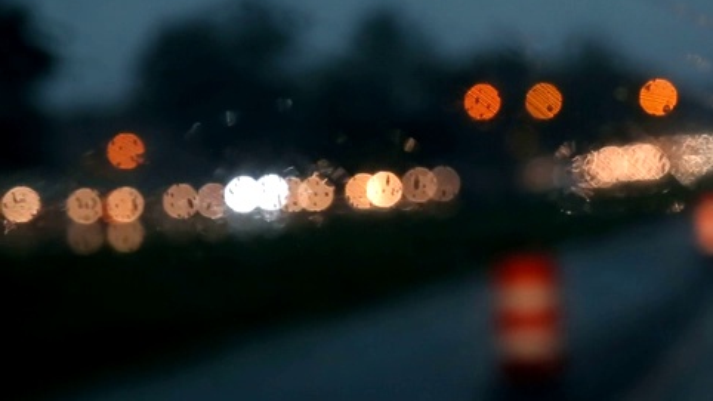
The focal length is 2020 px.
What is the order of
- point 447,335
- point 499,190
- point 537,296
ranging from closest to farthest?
point 537,296, point 447,335, point 499,190

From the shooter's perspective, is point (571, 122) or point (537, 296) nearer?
point (537, 296)

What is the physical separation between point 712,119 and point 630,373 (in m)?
2.44

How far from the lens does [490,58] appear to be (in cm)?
1607

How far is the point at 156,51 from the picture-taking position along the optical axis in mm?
16234

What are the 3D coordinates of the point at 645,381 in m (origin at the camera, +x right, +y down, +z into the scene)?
(1.78, 1.11, 12.47)

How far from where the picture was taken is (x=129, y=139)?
16903 millimetres

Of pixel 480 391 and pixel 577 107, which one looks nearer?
pixel 480 391

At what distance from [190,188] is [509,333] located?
18.7 ft

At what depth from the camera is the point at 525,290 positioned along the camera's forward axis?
1201 centimetres

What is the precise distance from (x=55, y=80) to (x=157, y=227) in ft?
11.8

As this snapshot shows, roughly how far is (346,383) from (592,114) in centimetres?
399

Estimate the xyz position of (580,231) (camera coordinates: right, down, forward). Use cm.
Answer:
(254, 35, 2294)

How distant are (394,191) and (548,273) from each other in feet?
20.6

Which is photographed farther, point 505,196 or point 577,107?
point 505,196

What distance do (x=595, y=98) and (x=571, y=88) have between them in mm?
282

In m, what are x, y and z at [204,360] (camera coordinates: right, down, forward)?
(-1.09, 1.15, 14.60)

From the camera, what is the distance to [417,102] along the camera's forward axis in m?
17.4

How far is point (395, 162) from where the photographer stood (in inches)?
674

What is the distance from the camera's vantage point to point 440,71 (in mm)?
17192

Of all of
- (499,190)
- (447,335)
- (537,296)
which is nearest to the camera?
(537,296)

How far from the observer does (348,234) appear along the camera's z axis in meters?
20.7

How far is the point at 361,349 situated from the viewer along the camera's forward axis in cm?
1501
